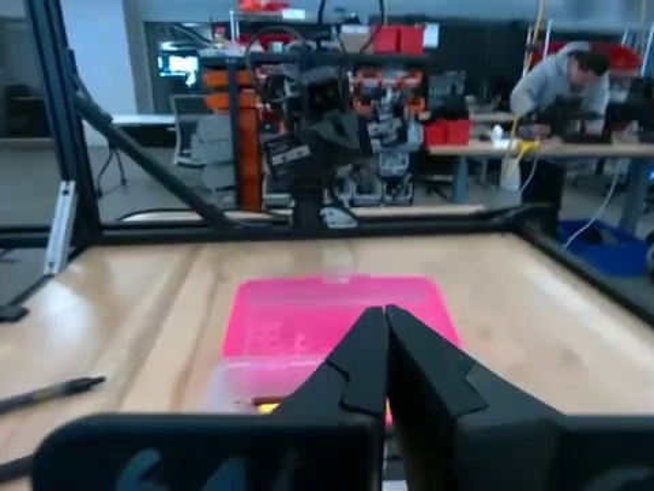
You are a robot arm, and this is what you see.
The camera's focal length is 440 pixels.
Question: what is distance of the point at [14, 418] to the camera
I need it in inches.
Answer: Roughly 14.1 in.

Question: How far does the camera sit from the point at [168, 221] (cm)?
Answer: The depth is 77.4 cm.

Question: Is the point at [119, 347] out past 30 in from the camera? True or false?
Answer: false

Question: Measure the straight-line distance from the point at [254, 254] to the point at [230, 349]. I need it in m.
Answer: Around 0.274 m.

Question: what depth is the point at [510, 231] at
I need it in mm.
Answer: Looks like 764 mm.

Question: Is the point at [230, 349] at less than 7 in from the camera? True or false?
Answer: false

